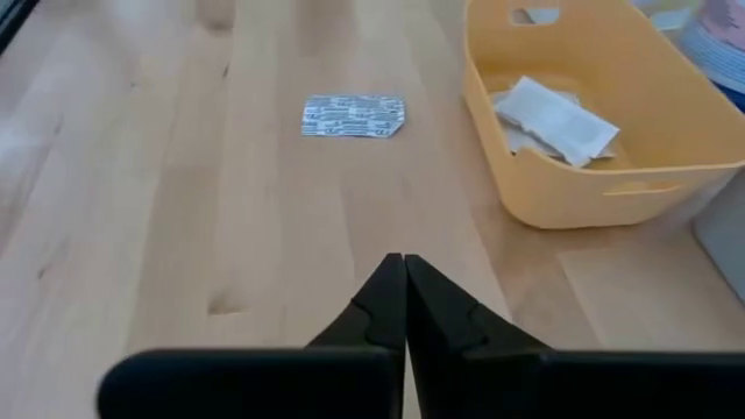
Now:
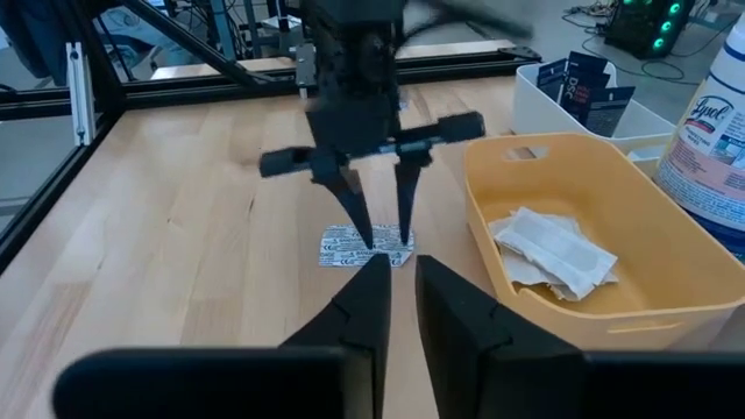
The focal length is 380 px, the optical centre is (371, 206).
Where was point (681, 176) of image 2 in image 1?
[708, 37]
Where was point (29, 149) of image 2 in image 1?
out of view
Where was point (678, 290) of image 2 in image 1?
[676, 161]
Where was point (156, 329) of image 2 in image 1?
[128, 194]
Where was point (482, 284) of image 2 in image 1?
[474, 156]
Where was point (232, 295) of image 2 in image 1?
[208, 161]
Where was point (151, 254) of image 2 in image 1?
[116, 120]
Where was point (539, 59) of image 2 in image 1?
out of view
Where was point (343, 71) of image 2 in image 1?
moved
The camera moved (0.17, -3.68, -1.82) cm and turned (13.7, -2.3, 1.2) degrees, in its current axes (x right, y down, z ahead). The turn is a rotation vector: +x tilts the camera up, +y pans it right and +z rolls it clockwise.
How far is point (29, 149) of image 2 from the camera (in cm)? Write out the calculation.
In image 1: out of view, so can't triangulate
Estimated depth ≈ 55.0 cm
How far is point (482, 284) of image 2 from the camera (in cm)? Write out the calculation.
In image 1: (474, 156)
Lens distortion: small
With the camera's turn undone = (474, 156) rotated by (-13.7, 2.3, -1.2) degrees = (490, 245)
Parallax in y = 245 − 284 = -39 px
Pixels from centre = 245 − 206 = 39 px
Depth = (focal length × move down − pixels from centre × move ahead) ÷ parallax = (380 × (-3.68) − 39 × (-1.82)) ÷ (-39) = (-1398.4 − (-70.98)) ÷ (-39) = -1327.42 ÷ (-39) = 34.0 cm
